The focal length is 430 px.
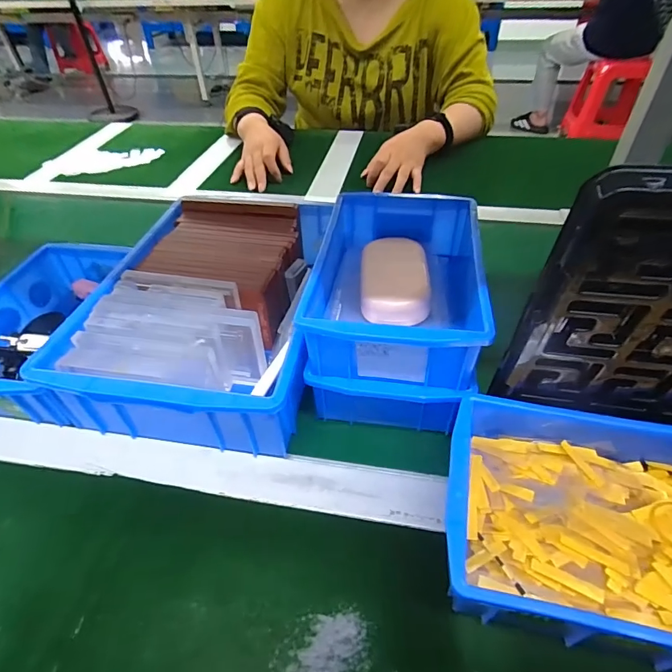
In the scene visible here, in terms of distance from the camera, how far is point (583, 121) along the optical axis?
7.478 feet

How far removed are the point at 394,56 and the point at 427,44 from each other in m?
0.064

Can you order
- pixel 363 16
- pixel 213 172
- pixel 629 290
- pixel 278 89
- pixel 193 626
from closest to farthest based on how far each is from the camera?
pixel 629 290
pixel 193 626
pixel 213 172
pixel 363 16
pixel 278 89

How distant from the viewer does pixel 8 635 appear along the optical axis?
0.881ft

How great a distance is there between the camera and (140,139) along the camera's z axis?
2.914 feet

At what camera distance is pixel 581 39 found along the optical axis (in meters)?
2.197

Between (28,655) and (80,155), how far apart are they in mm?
822

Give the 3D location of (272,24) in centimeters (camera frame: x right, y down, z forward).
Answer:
(-12.6, -62.0, 85.7)

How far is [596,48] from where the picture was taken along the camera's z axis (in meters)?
2.156

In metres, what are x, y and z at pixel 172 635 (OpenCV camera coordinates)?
(-0.101, 0.184, 0.265)

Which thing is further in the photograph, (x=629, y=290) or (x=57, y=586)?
(x=57, y=586)

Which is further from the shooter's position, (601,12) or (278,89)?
(601,12)

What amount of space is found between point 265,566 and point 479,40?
910mm

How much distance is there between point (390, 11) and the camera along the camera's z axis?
0.803 metres

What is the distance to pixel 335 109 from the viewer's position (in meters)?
0.893

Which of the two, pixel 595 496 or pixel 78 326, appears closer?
pixel 595 496

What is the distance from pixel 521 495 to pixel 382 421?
12.0cm

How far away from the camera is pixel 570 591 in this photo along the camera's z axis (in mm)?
249

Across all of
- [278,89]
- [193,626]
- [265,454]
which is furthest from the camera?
[278,89]

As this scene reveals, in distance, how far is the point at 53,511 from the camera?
1.075 ft

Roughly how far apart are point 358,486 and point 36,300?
0.403 meters

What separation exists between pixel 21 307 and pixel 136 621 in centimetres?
34.7

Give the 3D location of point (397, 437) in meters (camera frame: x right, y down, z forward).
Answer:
(0.059, 0.097, 0.411)
